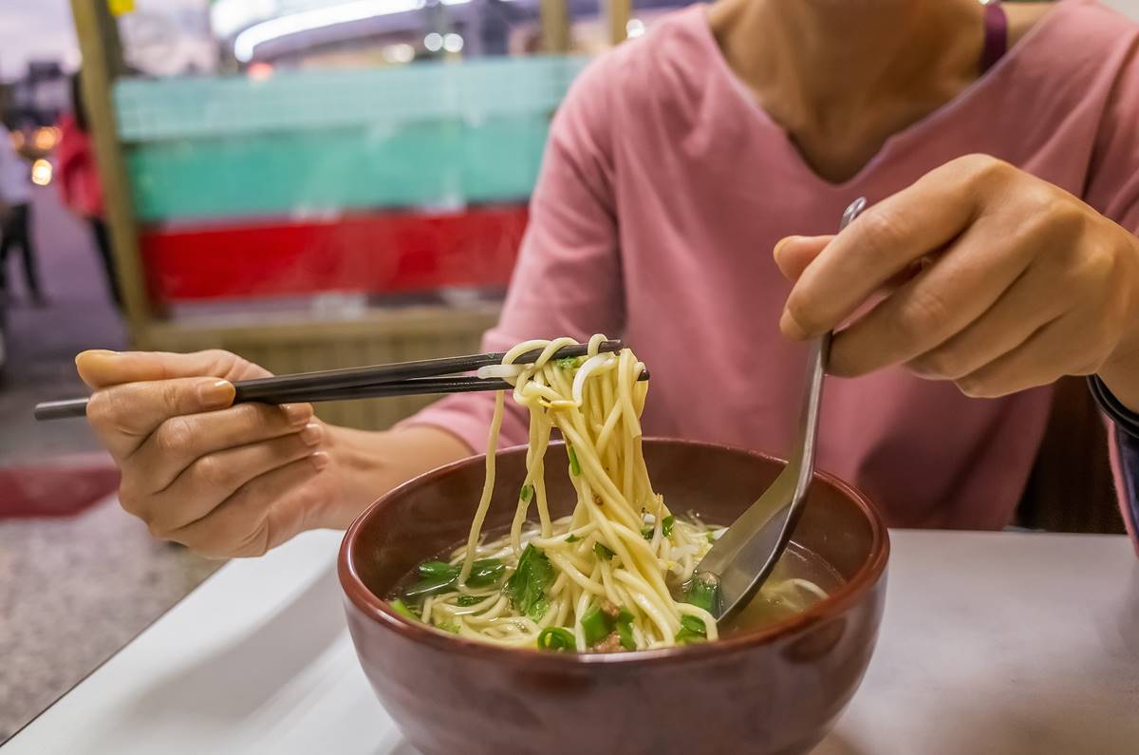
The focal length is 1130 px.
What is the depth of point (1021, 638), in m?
0.442
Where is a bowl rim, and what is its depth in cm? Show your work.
Location: (605, 660)
Edge pixels: (345, 592), (878, 578)
Size in pixels = √((878 − 345)² + (592 − 578)²) = 533 px
True size ≈ 15.5 cm
Distance = focal length × true size ÷ size in pixels = 1130 × 15.5 ÷ 533 = 32.9 cm
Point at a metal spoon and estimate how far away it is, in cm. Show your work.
Location: (775, 501)
Edge pixels: (724, 618), (865, 198)
Size in pixels = √((865 − 724)² + (618 − 198)²) = 443 px
True size ≈ 16.1 cm
Distance = focal length × true size ÷ size in pixels = 1130 × 16.1 ÷ 443 = 41.1 cm
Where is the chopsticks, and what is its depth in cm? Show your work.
Location: (364, 382)
Edge pixels: (35, 414), (645, 373)
Size in pixels = √((645 − 35)² + (414 − 373)²) = 611 px
True size ≈ 23.4 cm
Distance = focal length × true size ÷ size in pixels = 1130 × 23.4 ÷ 611 = 43.3 cm
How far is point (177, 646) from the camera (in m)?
0.469
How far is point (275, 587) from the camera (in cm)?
51.7
